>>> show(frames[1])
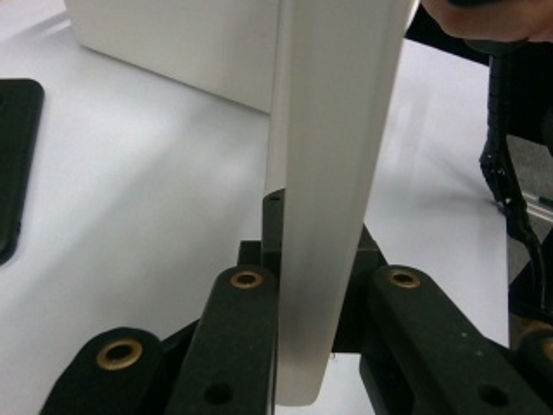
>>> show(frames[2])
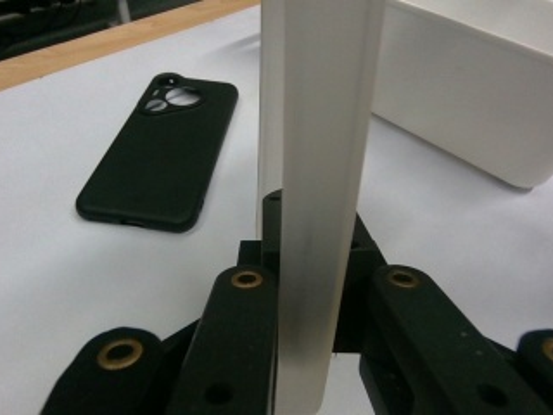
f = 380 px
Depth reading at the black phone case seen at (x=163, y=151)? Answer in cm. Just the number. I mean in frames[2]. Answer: 26.5
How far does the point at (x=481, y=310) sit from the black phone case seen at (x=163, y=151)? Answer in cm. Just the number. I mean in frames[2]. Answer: 22.5
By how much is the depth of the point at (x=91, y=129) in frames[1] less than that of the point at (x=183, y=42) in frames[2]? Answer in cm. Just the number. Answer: 12.8
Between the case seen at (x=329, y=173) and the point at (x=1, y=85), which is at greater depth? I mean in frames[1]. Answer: point at (x=1, y=85)
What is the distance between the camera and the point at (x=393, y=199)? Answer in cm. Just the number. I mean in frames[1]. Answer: 27.5
